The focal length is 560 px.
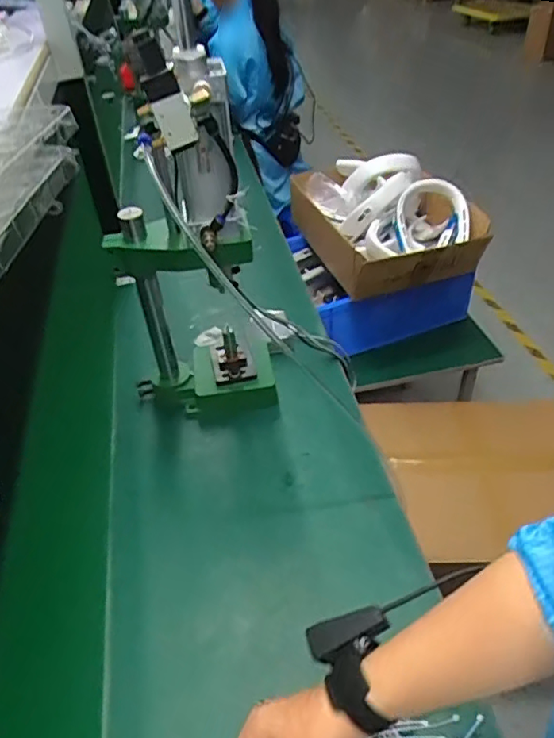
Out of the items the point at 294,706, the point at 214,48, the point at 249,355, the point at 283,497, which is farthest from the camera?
the point at 214,48

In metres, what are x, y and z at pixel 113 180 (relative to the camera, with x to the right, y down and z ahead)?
(-0.340, -0.391, 1.170)

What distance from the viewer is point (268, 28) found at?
2.013 meters

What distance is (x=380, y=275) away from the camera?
1223 mm

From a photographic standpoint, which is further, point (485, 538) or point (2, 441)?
point (2, 441)

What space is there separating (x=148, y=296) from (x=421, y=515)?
0.631m

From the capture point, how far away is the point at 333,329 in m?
1.370

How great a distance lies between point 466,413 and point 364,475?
1.840 feet

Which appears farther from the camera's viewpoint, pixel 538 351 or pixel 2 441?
pixel 538 351

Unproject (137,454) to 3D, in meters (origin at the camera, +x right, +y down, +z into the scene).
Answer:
(-0.207, 0.127, 0.836)

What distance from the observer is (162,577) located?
70.0 cm

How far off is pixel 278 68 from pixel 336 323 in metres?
1.299

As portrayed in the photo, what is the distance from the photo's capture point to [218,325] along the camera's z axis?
111.0 cm

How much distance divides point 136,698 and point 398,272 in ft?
3.067

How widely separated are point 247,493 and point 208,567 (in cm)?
11.9

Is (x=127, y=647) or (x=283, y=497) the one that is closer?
(x=127, y=647)

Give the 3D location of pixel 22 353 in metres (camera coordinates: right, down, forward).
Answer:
(-0.597, -0.036, 1.323)

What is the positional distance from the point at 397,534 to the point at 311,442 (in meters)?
0.198

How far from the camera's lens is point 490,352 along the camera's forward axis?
140.0cm

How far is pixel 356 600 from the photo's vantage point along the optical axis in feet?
2.184

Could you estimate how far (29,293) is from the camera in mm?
1297

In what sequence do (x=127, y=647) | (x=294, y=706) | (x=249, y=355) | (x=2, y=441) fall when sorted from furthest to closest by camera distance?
(x=2, y=441) → (x=249, y=355) → (x=127, y=647) → (x=294, y=706)

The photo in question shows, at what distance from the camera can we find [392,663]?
420 mm
